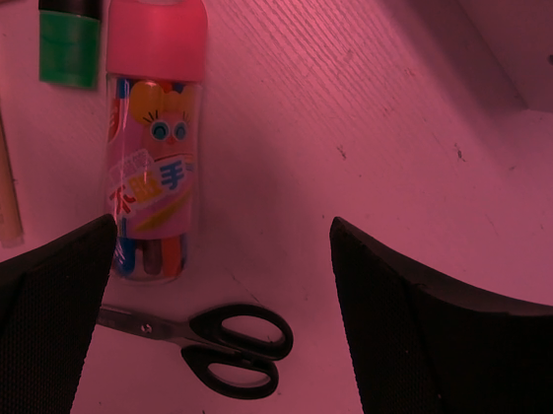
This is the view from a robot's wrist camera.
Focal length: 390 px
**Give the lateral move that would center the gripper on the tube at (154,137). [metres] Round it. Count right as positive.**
-0.03

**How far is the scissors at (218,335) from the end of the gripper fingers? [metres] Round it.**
0.11

